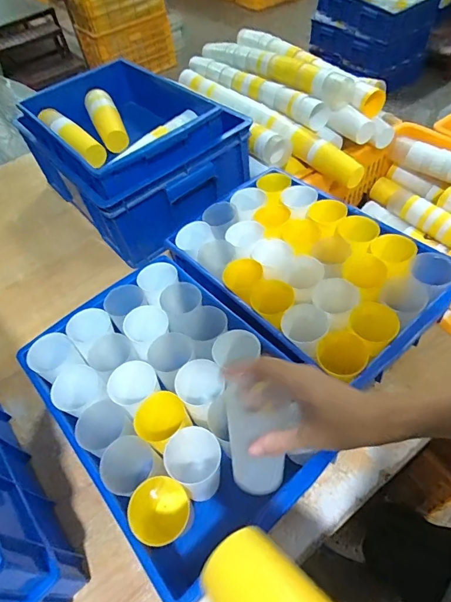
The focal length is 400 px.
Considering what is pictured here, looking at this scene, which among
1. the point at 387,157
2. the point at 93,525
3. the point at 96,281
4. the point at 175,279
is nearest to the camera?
the point at 93,525

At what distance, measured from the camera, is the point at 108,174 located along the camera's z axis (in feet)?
2.221

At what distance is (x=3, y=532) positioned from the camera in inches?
13.87

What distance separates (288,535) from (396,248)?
0.418 metres

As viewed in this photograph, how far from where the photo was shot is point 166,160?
0.708 m

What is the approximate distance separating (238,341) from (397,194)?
0.677m

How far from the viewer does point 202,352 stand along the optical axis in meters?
0.542

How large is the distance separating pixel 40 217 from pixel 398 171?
0.896 metres

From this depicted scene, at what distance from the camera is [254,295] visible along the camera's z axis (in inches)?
23.90

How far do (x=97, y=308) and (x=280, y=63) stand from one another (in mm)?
761

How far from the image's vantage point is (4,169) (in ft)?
3.565

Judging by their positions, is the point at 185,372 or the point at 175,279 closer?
the point at 185,372

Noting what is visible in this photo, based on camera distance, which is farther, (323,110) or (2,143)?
(2,143)

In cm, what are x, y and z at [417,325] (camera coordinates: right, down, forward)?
(25.0, 3.2, 51.4)

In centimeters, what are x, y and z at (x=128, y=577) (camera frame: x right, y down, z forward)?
(-11.7, 33.6, 48.1)

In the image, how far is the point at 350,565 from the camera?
39.81 inches

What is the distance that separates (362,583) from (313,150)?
107.2 cm

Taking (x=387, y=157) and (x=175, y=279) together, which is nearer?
(x=175, y=279)

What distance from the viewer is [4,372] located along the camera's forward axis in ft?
2.210

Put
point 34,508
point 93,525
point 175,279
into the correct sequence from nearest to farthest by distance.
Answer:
point 34,508, point 93,525, point 175,279

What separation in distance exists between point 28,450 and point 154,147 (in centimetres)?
52.8

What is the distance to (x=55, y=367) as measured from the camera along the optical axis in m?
0.569

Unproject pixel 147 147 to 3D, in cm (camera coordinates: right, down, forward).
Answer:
(-13.6, -26.5, 68.6)
